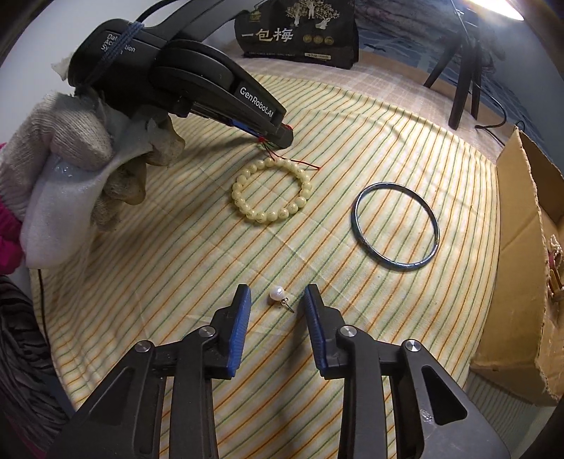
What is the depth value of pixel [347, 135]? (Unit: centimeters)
18.2 centimeters
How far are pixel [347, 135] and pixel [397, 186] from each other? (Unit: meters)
0.070 meters
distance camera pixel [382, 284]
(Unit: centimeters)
12.0 centimeters
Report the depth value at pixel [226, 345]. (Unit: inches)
2.8 inches
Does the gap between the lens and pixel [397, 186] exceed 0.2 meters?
No
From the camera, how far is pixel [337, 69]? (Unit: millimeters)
272 millimeters
